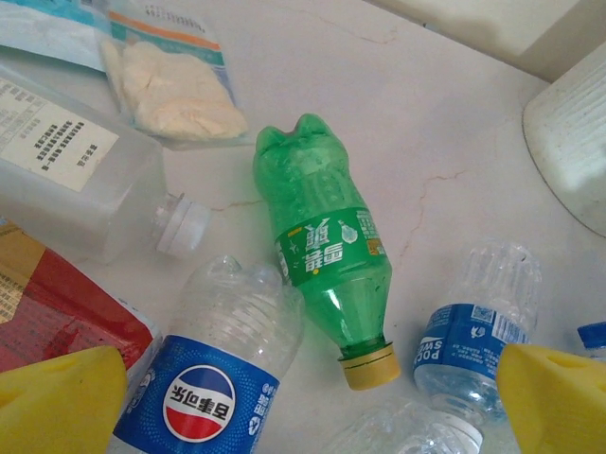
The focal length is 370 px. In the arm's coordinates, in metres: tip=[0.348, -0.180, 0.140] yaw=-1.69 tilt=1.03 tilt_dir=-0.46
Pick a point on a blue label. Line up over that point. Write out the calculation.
Blue label: pixel (201, 401)
Spot straight below the gripper: (231, 386)
Offset right in the image ~ -0.010 m
Offset up in the image ~ -0.005 m
Image right, in the arm's axes = (cos(yaw), sin(yaw)) = (cos(-1.69), sin(-1.69)) = (-0.119, -0.993)
Image up, in the arm's axes = (-sin(yaw), cos(yaw)) = (0.993, -0.119)
Move = offset right * image right + offset up * image up = -0.010 * (-0.119, -0.993) + (-0.005) * (0.993, -0.119) = (-0.004, 0.011) m
Target = tip + move = (0.348, -0.180) + (-0.004, 0.011) = (0.344, -0.169) m
Distance to move = sqrt((-0.004)**2 + 0.011**2) = 0.012 m
Lined up already (within 0.02 m)? 0.012 < 0.02, so yes
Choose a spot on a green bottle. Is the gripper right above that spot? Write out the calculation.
Green bottle: pixel (331, 253)
Spot straight below the gripper: (231, 386)
Offset right in the image ~ 0.049 m
Offset up in the image ~ 0.065 m
Image right, in the arm's axes = (cos(yaw), sin(yaw)) = (cos(-1.69), sin(-1.69)) = (-0.119, -0.993)
Image up, in the arm's axes = (-sin(yaw), cos(yaw)) = (0.993, -0.119)
Move = offset right * image right + offset up * image up = 0.049 * (-0.119, -0.993) + 0.065 * (0.993, -0.119) = (0.059, -0.056) m
Target = tip + move = (0.348, -0.180) + (0.059, -0.056) = (0.407, -0.236) m
Distance to move = sqrt(0.059**2 + (-0.056)**2) = 0.081 m
Lined up (within 0.02 m)? 0.081 >= 0.02, so no
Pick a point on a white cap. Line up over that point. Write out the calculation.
White cap: pixel (182, 235)
Spot straight below the gripper: (231, 386)
Offset right in the image ~ -0.024 m
Offset up in the image ~ 0.068 m
Image right, in the arm's axes = (cos(yaw), sin(yaw)) = (cos(-1.69), sin(-1.69)) = (-0.119, -0.993)
Image up, in the arm's axes = (-sin(yaw), cos(yaw)) = (0.993, -0.119)
Move = offset right * image right + offset up * image up = -0.024 * (-0.119, -0.993) + 0.068 * (0.993, -0.119) = (0.070, 0.016) m
Target = tip + move = (0.348, -0.180) + (0.070, 0.016) = (0.418, -0.164) m
Distance to move = sqrt(0.070**2 + 0.016**2) = 0.072 m
Lined up already (within 0.02 m)? 0.072 >= 0.02, so no
